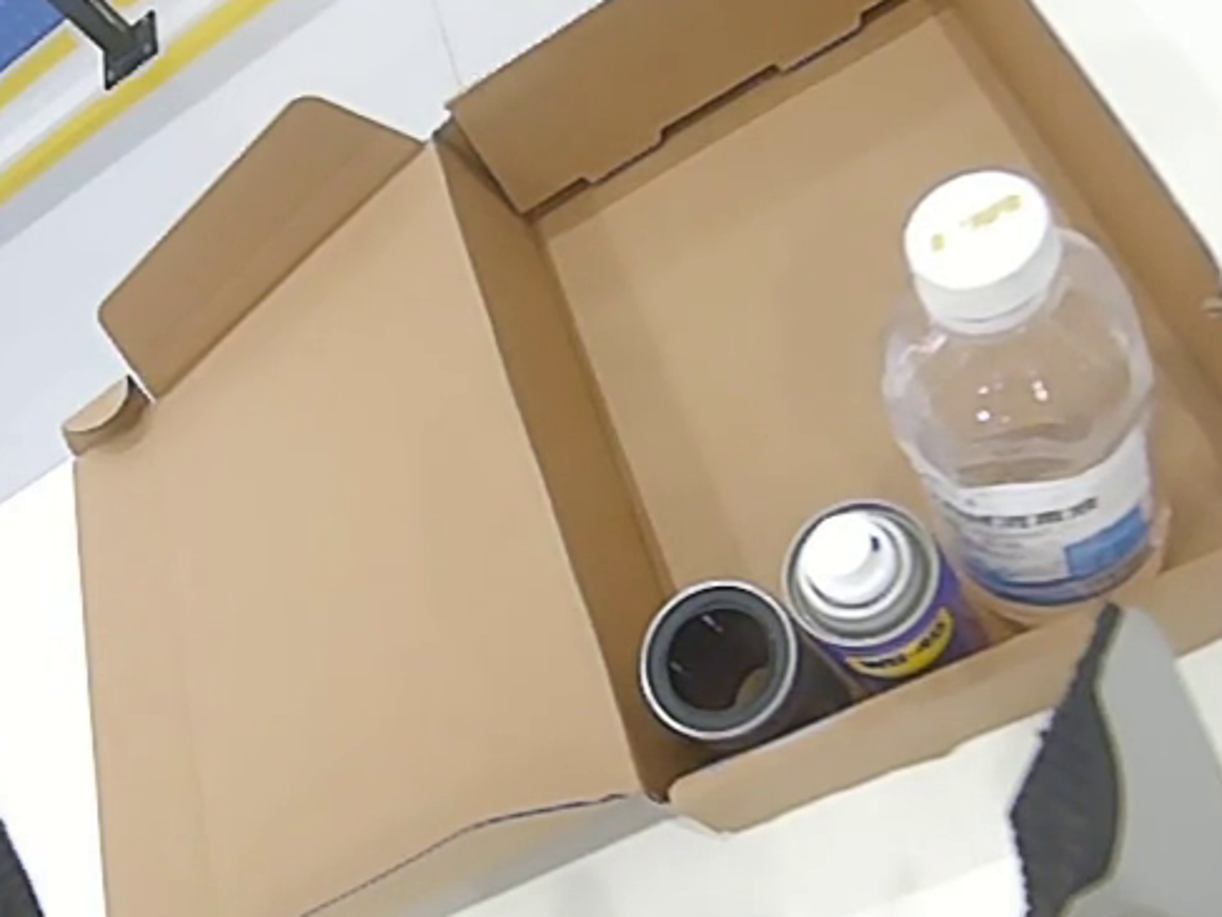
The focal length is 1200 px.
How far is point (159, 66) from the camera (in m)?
2.324
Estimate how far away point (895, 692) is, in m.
0.347
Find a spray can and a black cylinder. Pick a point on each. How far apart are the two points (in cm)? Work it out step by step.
Spray can: at (872, 587), depth ≈ 32.2 cm
Black cylinder: at (717, 660), depth ≈ 37.8 cm
Difference across the image ≈ 4.0 cm
Depth difference = 37.8 − 32.2 = 5.6 cm
Straight-line distance = √(difference across the image² + depth difference²) = √(4.0² + 5.6²) = 6.9 cm
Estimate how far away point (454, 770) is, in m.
0.424
